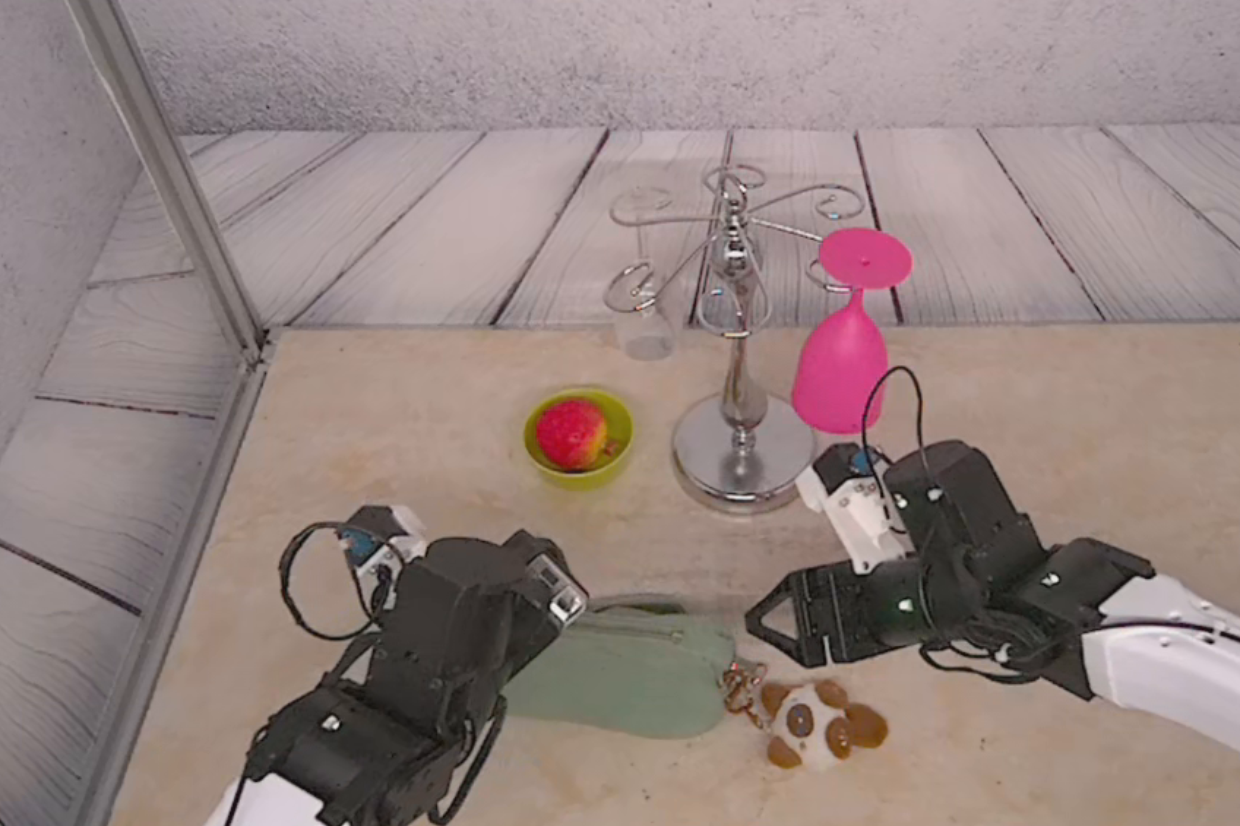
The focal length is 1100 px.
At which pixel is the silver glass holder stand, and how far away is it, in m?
(743, 452), 1.113 m
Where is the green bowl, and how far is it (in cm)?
(619, 424), 109.9 cm
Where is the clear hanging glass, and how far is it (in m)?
(647, 322), 1.063 m
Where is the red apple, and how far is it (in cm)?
(569, 432), 106.8 cm
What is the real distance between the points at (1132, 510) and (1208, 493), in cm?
7.8
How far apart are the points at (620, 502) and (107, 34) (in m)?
0.619
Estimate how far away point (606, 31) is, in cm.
100.3
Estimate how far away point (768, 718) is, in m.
0.916
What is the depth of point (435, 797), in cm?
58.2
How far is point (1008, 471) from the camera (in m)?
1.116
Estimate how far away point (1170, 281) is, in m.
1.231
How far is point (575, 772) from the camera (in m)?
0.913
